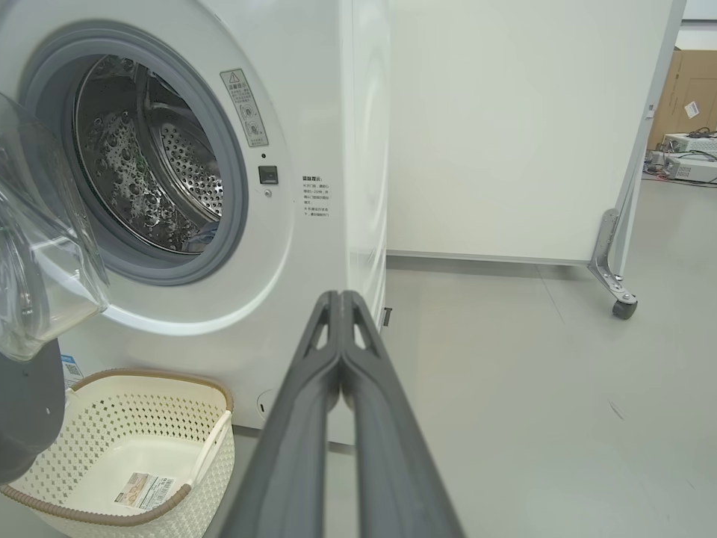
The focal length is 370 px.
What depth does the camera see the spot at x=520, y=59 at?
90.8 cm
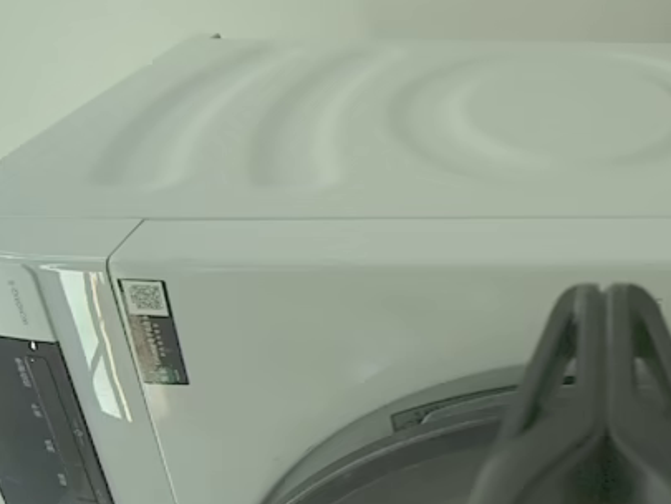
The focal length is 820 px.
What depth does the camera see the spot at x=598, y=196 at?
48.2 cm
